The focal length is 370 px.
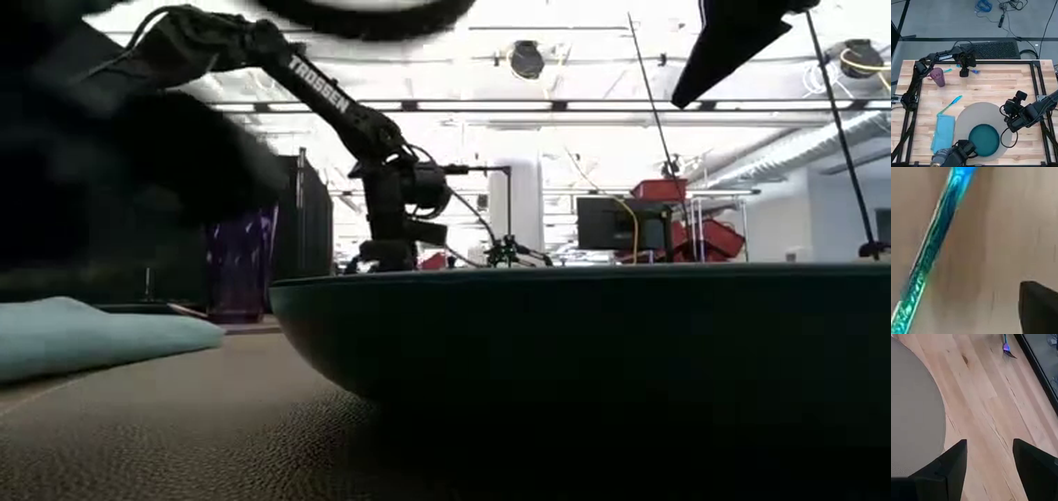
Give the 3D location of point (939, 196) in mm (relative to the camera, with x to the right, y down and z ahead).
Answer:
(-11, -16, 110)

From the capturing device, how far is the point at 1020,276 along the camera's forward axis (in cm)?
11.7

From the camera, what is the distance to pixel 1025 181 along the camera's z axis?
11.0cm

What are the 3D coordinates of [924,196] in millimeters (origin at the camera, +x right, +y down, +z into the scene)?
(-15, -16, 110)

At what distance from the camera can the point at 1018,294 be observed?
0.12m

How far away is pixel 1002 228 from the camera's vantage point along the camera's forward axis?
0.372ft

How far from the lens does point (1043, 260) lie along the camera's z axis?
4.57 inches

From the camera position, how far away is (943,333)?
0.394 feet

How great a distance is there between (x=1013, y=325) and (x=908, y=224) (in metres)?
0.05

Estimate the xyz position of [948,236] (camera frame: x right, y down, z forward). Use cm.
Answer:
(-0.8, -0.4, 11.3)

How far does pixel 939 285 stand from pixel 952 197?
1.10 inches

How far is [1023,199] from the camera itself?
4.39 inches

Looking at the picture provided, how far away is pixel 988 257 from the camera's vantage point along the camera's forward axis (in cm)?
11.5

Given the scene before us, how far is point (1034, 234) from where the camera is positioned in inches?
4.50

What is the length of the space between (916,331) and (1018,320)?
32 millimetres

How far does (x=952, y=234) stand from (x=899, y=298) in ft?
0.09
